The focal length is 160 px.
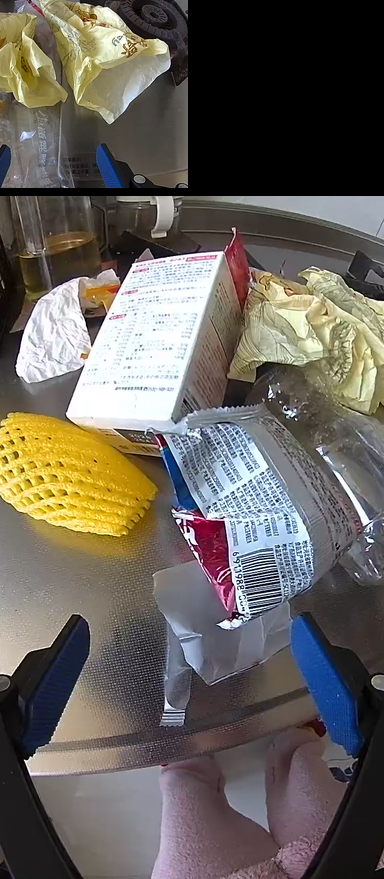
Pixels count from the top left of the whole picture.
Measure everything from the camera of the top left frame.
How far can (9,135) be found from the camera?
0.402ft

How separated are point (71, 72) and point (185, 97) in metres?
0.151

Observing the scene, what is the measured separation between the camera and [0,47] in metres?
0.134

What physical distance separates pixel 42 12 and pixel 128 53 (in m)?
0.138

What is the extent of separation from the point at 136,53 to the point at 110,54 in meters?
0.024

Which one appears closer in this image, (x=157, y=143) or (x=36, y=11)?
(x=157, y=143)

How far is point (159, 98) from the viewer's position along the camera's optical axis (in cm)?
18.7

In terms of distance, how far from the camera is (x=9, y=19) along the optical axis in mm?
144

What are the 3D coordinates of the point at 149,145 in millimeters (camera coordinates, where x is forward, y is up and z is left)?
(163, -53, -62)

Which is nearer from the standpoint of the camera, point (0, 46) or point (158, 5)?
point (0, 46)

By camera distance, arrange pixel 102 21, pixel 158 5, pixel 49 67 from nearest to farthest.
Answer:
pixel 49 67 → pixel 102 21 → pixel 158 5

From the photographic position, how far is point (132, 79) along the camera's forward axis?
0.162 m

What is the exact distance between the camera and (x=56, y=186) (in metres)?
0.119

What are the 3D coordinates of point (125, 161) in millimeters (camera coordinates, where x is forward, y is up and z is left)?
(154, -66, -35)

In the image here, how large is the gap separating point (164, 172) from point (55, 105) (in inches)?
5.68

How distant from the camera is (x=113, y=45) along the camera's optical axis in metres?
0.144

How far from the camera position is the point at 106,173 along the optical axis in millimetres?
91
